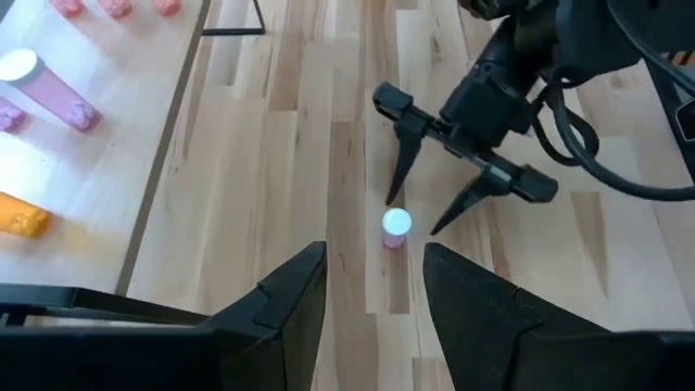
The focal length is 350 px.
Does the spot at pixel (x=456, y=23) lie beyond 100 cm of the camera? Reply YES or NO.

NO

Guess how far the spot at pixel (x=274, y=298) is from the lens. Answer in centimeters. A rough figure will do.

Approximately 7 cm

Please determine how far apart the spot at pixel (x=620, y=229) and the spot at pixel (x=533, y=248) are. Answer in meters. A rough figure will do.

Approximately 0.09 m

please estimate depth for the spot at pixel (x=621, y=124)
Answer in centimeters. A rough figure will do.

Approximately 41 cm

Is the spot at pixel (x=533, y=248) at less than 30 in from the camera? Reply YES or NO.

YES

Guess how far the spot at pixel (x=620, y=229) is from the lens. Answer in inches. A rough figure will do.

Approximately 14 in

